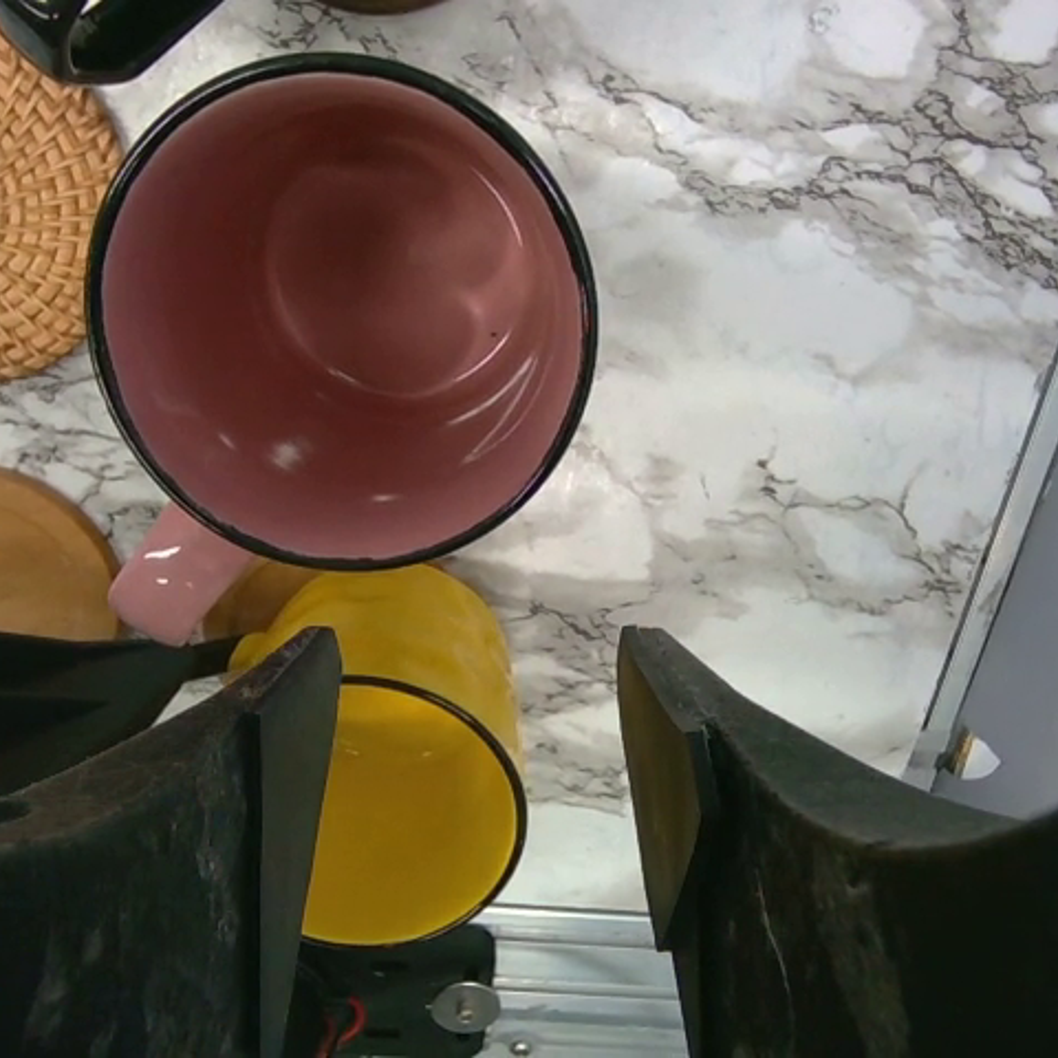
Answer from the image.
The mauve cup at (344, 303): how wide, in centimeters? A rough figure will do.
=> 8
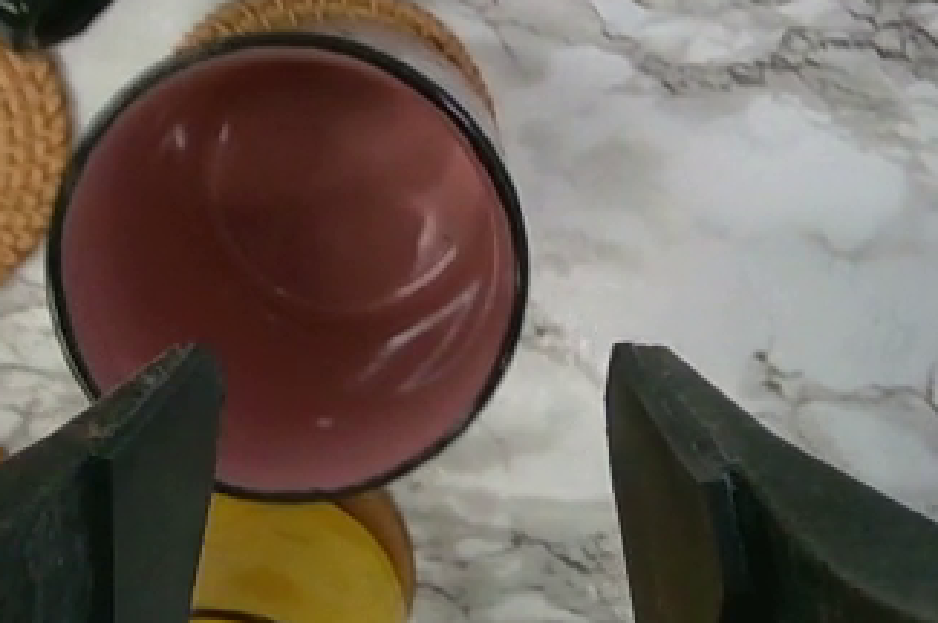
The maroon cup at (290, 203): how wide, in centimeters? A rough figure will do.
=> 9
